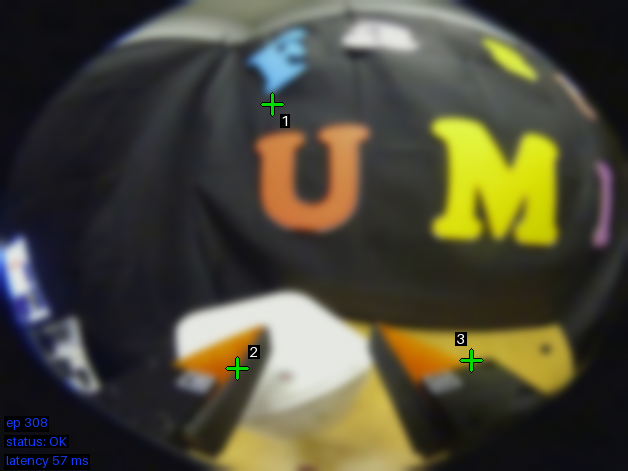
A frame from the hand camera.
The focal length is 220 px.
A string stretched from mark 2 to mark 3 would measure 564 mm.
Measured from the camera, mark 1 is 510 mm away.
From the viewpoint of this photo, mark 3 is 329 mm away.
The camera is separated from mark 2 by 84 mm.
